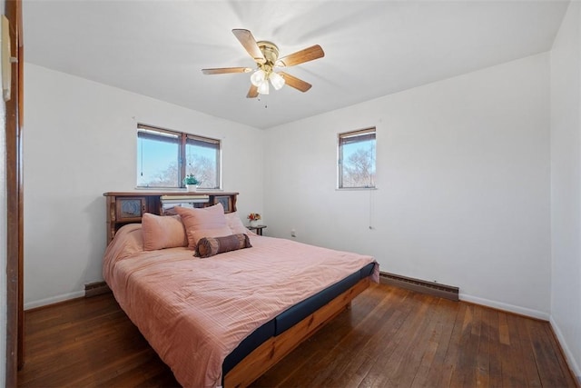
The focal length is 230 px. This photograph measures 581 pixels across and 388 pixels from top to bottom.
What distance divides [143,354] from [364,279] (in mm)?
1928

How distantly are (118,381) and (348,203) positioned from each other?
10.0ft

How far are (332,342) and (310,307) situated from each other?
1.79ft

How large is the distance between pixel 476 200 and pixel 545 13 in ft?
5.36

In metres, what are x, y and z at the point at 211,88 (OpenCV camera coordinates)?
(-0.99, -1.32, 2.92)

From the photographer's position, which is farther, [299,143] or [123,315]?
[299,143]

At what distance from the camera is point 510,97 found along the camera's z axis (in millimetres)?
2373

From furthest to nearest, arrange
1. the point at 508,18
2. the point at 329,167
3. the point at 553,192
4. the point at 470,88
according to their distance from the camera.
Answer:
the point at 329,167
the point at 470,88
the point at 553,192
the point at 508,18

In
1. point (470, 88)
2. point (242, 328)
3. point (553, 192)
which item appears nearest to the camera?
point (242, 328)

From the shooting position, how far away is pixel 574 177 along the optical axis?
1.65 m

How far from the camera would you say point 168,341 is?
4.24 feet

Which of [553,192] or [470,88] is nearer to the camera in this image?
[553,192]

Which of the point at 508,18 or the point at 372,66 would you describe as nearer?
the point at 508,18

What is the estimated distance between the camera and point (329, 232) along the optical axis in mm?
3789

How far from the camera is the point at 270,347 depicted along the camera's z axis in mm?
1349

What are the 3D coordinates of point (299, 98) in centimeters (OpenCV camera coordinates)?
(12, -133, 327)

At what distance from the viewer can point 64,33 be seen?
1938mm

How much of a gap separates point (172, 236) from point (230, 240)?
2.11 ft

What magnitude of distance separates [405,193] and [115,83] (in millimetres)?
3823

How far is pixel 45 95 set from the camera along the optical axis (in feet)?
8.11

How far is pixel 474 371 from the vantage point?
159cm

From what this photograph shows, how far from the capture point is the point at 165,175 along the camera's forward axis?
11.3 ft

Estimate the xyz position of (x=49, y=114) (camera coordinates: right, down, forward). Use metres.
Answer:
(-2.57, -0.84, 2.49)
